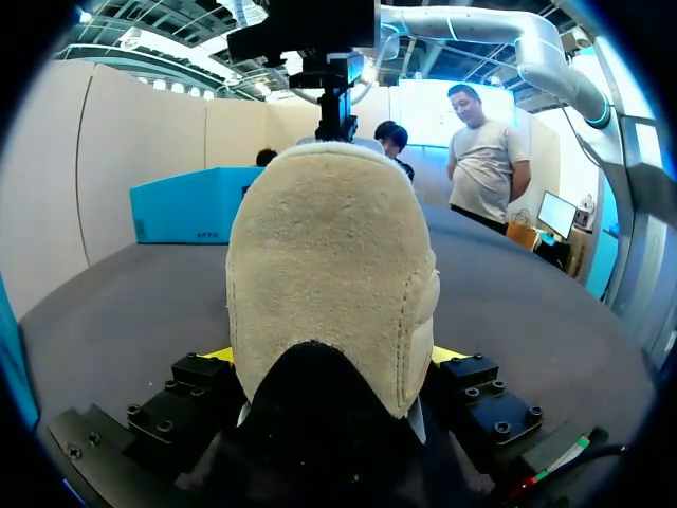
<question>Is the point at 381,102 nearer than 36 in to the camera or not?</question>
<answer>no</answer>
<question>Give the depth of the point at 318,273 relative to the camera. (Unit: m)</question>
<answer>about 0.062 m</answer>
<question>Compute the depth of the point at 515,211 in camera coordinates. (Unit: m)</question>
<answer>about 1.428 m</answer>
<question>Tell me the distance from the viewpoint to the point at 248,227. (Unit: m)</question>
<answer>about 0.066 m</answer>
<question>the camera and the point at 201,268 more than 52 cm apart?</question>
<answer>no</answer>
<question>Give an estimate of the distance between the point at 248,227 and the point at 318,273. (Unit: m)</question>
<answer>about 0.027 m</answer>
